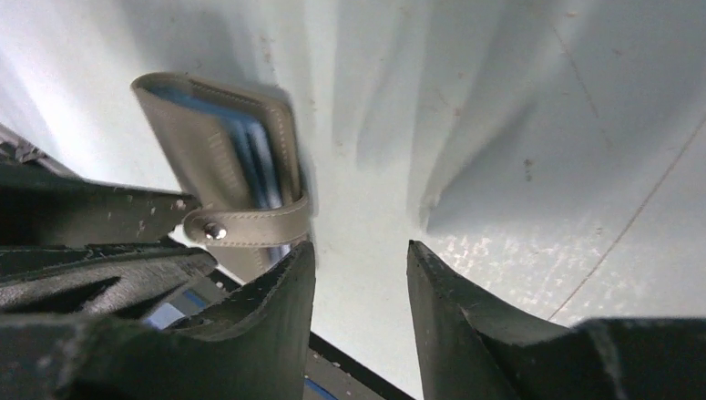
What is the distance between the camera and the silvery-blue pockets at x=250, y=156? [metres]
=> approximately 0.160 meters
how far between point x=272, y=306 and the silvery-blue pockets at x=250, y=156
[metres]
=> approximately 0.089 meters
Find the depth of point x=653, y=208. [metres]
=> approximately 0.099 meters
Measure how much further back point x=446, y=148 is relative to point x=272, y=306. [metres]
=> approximately 0.039 meters
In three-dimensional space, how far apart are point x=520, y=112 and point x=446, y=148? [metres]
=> approximately 0.026 meters
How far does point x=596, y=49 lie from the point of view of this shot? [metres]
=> approximately 0.087 meters
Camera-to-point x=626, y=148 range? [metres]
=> approximately 0.095 meters
